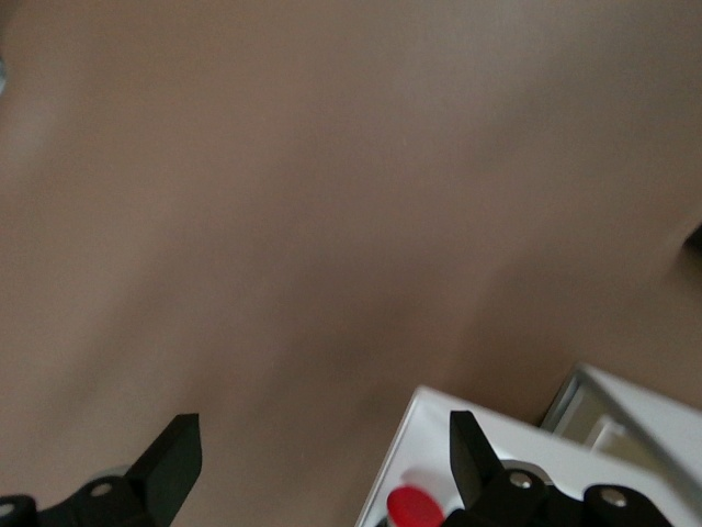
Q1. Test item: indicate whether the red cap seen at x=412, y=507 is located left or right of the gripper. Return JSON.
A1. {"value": "right"}

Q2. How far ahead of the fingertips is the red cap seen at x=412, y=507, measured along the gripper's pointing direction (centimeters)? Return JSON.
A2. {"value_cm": 5.7}

